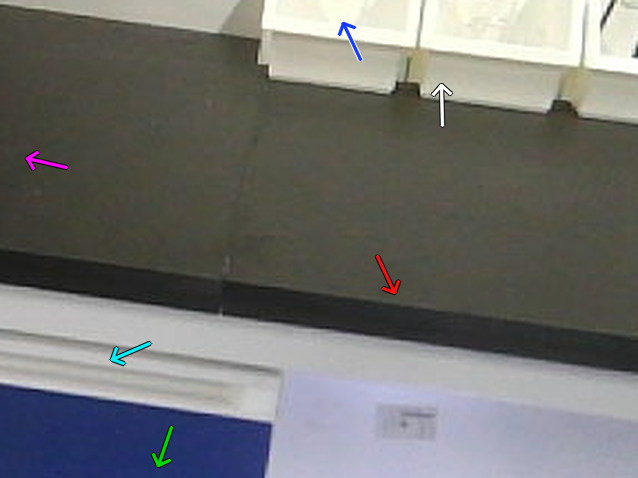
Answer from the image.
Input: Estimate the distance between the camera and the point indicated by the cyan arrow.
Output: About 68.7 centimeters.
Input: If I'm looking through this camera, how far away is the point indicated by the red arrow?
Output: About 66.4 centimeters.
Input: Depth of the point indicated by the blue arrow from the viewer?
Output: About 112.7 centimeters.
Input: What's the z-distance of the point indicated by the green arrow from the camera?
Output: About 71.7 centimeters.
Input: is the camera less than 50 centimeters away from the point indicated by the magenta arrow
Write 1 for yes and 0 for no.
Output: 0
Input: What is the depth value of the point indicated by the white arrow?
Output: About 114.3 centimeters.
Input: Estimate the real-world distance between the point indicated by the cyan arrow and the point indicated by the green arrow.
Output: About 8.4 centimeters.
